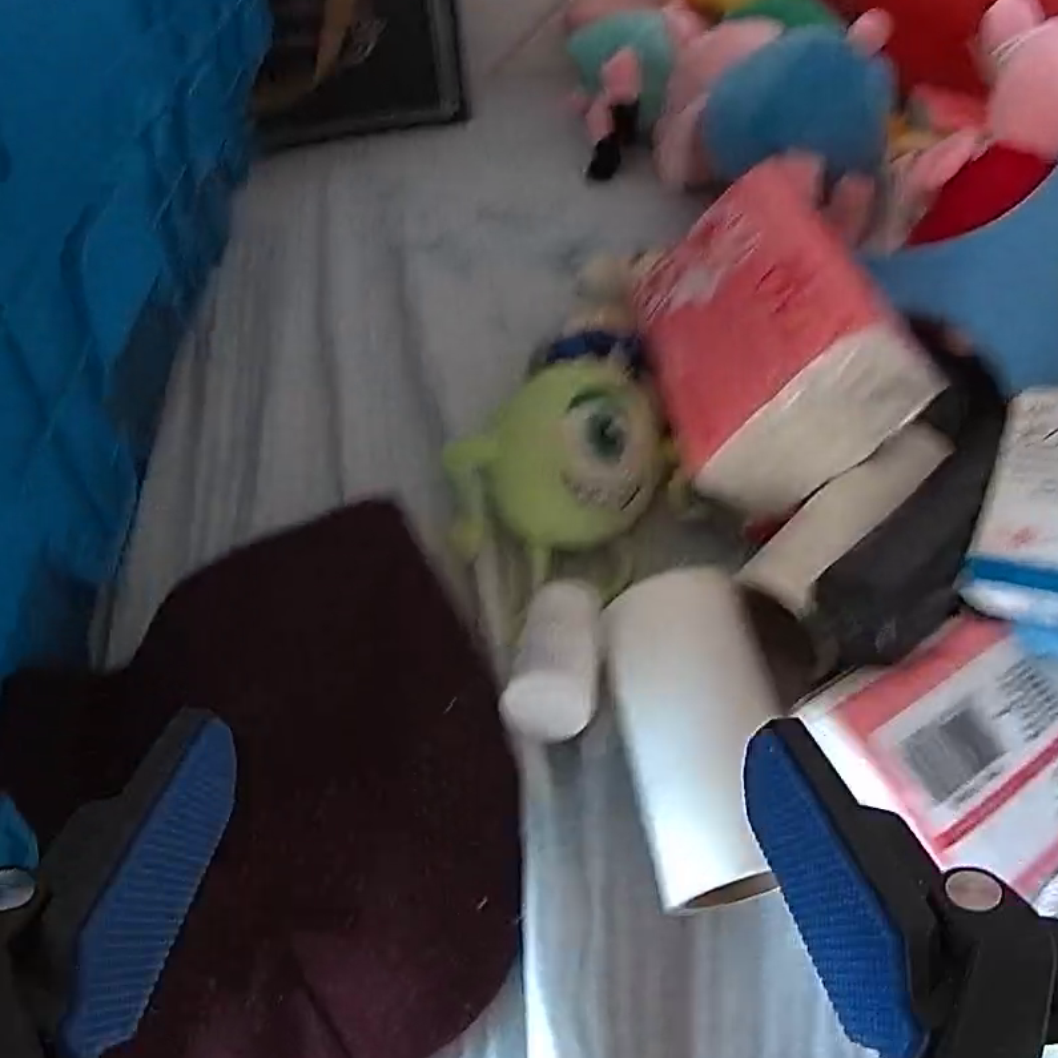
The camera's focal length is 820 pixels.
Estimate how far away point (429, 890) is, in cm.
20.8
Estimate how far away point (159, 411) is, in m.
0.365
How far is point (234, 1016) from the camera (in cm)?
18.6
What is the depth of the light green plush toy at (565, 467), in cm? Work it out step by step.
Actual size ≈ 8.7 cm
Opposite edges: (465, 554), (649, 395)
Size in pixels = sqrt((649 - 465)^2 + (554 - 395)^2) = 243 px
Distance = focal length * actual size / size in pixels = 820 * 8.7 / 243 = 29.4 cm
